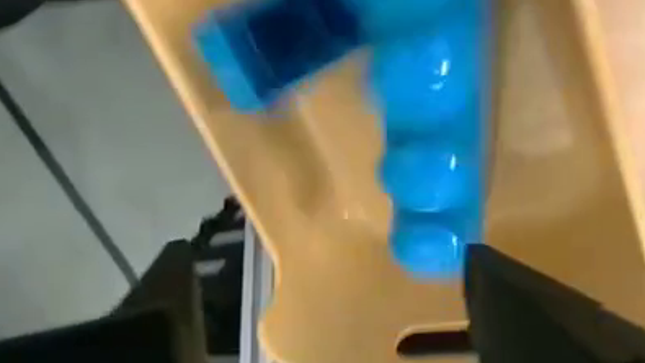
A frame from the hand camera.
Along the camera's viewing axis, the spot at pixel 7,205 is 68 inches out.
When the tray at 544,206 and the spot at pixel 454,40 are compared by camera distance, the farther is the tray at 544,206.
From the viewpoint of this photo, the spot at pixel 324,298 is 9 inches away.
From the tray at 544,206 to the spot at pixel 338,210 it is 4 inches.
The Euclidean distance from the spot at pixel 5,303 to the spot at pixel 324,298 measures 90 inches.
